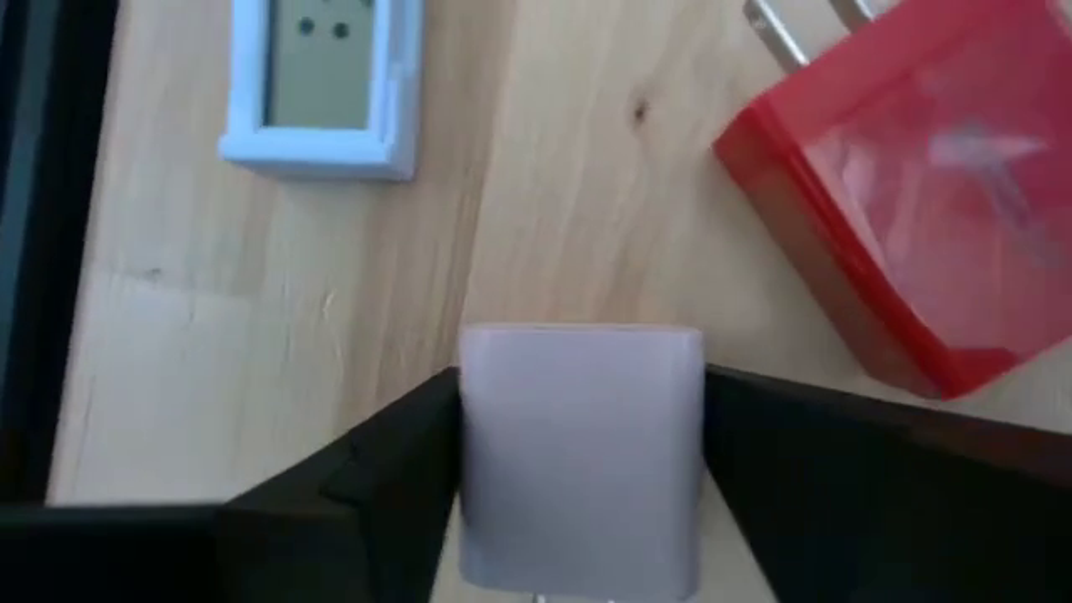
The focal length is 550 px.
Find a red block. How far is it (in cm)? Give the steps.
Pixel: (913, 186)
Edge pixels: (855, 33), (1061, 340)
Apparent span = sqrt((1061 - 855)^2 + (340 - 33)^2) = 370 px
Real span ≈ 5.3 cm
Depth = focal length * real span / apparent span = 550 * 5.3 / 370 = 7.9 cm
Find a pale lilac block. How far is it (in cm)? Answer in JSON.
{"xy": [578, 453], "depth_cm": 8.8}
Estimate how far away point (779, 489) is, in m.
0.08
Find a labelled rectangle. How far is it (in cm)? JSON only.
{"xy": [320, 76], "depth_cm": 10.5}
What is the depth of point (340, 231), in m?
0.12
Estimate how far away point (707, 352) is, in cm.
10.9
